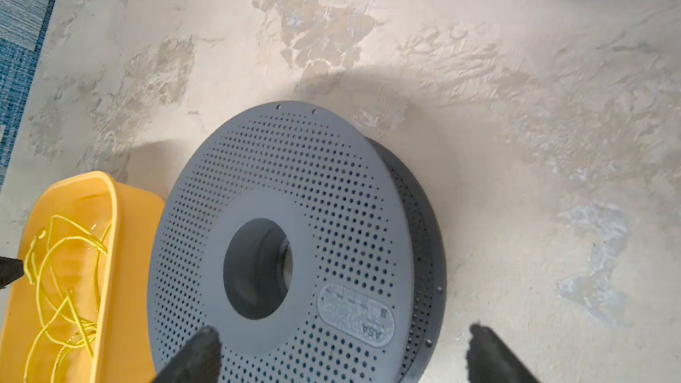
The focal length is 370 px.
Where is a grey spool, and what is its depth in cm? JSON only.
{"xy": [301, 255], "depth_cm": 21.1}
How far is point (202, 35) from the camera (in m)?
0.42
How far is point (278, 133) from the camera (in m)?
0.24
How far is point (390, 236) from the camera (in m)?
0.19
